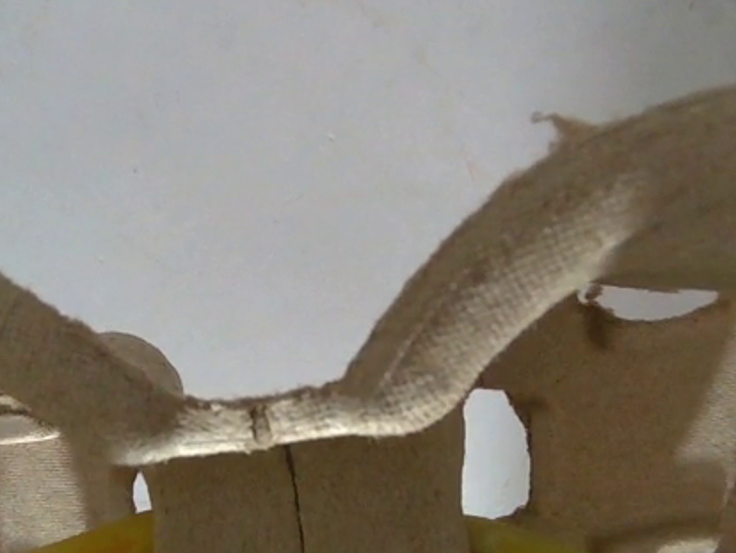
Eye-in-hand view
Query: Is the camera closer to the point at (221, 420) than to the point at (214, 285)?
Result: Yes.
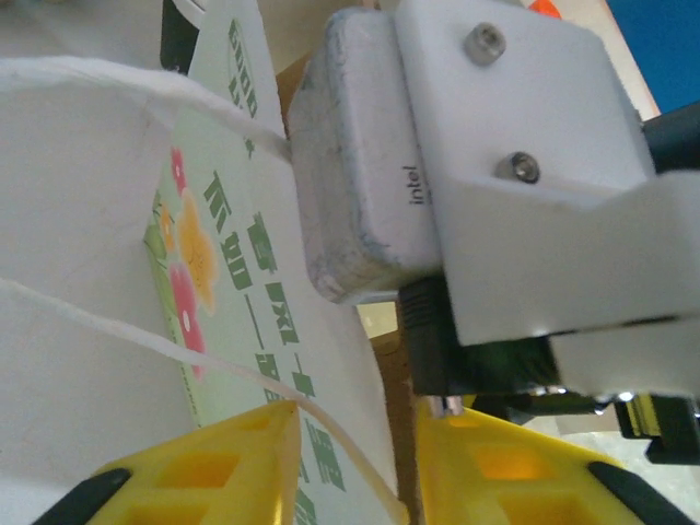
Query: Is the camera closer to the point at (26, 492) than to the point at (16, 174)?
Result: Yes.
